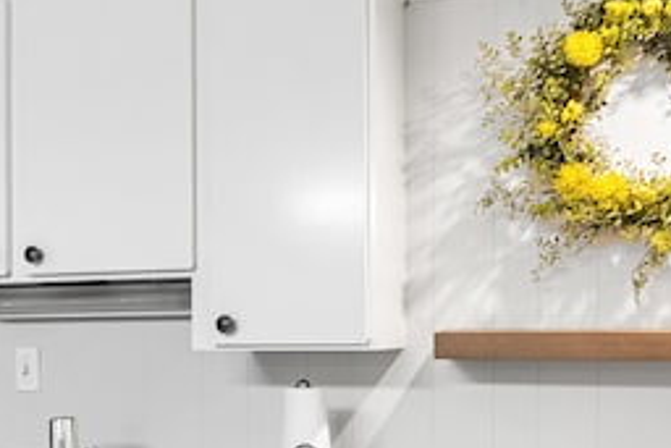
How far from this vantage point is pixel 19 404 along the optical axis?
7.22ft

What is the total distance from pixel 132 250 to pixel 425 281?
0.66 m

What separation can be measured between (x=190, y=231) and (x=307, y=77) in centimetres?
39

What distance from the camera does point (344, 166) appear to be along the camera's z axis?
168 centimetres

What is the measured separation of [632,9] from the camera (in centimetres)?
182

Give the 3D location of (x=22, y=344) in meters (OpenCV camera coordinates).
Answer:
(-0.83, 0.32, 2.22)

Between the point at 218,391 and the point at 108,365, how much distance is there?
1.02 feet

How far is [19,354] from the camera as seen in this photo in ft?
7.25

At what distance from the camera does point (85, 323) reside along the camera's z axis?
2.17 m

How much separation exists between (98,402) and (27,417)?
0.73 feet

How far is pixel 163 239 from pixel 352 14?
0.58 m

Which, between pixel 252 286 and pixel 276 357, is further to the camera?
pixel 276 357

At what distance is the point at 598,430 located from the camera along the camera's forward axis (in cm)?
182

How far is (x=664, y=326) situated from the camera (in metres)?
1.78

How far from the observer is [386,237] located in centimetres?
179

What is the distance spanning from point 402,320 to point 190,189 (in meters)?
0.56

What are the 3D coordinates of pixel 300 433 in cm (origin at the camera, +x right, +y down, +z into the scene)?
(-7, 43, 168)

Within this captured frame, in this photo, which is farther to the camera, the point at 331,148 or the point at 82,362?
the point at 82,362

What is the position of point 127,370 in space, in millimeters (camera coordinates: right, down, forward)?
(-529, 375, 2121)

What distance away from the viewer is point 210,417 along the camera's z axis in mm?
2046

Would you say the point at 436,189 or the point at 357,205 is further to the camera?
the point at 436,189
